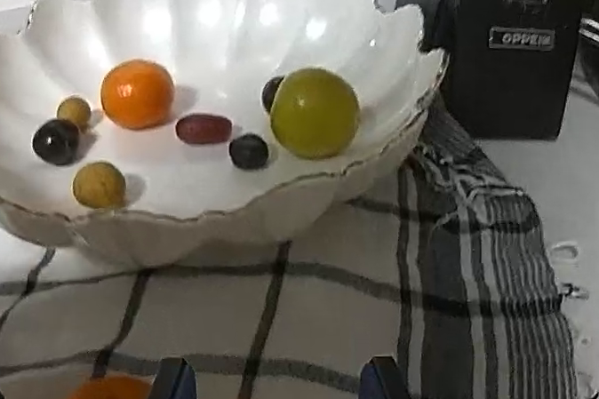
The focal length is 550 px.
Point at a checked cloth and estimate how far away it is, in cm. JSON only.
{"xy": [315, 324], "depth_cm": 22.8}
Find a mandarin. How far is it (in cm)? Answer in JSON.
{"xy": [139, 93], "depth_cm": 30.7}
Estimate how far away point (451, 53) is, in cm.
29.4
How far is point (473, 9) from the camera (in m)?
0.27
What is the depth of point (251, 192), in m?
0.28
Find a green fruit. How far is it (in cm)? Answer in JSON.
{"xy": [315, 113], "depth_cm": 27.2}
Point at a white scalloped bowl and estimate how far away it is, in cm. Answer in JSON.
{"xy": [226, 22], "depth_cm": 38.2}
